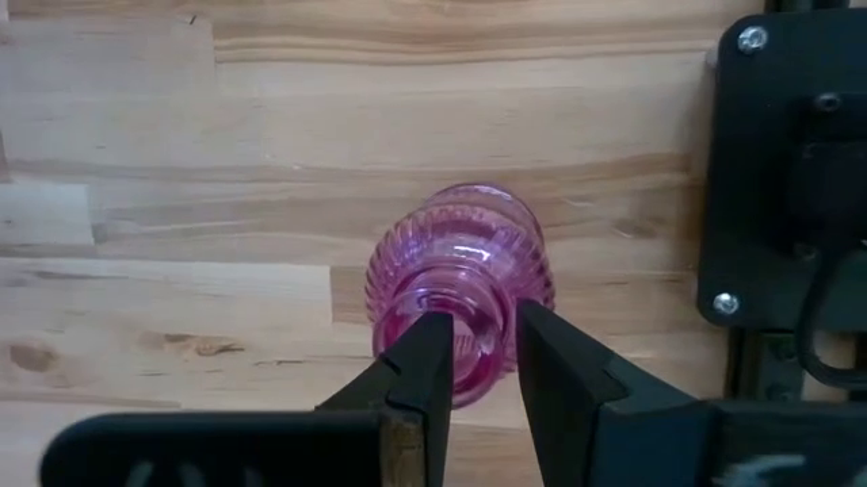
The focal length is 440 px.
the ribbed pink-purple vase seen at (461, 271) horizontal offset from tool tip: 0.6 centimetres to the left
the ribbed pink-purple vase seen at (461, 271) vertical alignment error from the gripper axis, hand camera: 0.9 centimetres up
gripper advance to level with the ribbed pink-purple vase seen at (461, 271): 0.9 centimetres
